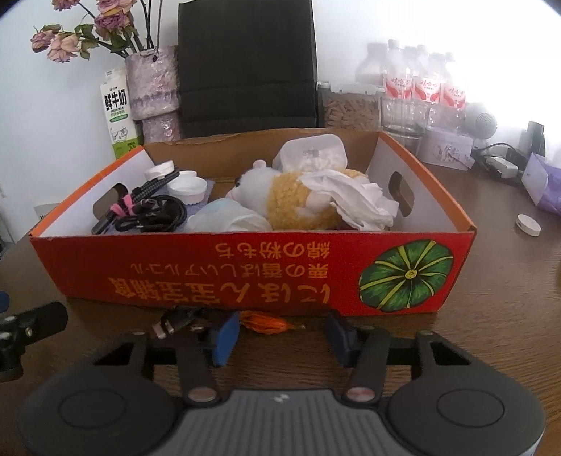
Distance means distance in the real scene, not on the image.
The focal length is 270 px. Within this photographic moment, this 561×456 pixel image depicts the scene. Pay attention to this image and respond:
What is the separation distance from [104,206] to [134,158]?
0.317ft

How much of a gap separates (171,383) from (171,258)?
73mm

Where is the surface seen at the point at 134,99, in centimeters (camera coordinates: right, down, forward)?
(-29.6, -27.1, 45.1)

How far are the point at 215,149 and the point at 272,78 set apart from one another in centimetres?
18.7

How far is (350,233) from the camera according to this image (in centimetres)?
12.9

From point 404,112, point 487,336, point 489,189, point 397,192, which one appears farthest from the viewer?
point 404,112

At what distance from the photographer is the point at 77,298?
191 mm

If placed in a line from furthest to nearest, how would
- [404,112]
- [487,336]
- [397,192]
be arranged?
[404,112]
[397,192]
[487,336]

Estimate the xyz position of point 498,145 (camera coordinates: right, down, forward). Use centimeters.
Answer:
(50.0, -20.6, 45.2)

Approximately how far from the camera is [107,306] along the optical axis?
183 millimetres

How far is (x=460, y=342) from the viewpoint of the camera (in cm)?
14.1

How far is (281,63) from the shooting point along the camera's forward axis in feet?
1.309

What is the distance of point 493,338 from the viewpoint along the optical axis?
0.136 m

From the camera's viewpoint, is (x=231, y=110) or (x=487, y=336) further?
(x=231, y=110)

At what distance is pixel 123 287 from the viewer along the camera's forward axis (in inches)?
6.58

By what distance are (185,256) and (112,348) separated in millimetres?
80

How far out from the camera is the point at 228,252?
0.459 feet

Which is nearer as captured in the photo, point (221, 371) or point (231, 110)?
point (221, 371)

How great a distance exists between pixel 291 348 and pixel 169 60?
1.799ft

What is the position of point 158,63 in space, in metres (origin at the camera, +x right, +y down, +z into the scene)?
(-0.237, -0.329, 0.420)

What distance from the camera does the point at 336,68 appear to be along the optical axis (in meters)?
0.484

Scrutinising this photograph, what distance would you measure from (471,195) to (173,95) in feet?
1.840

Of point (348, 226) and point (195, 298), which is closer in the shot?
point (195, 298)
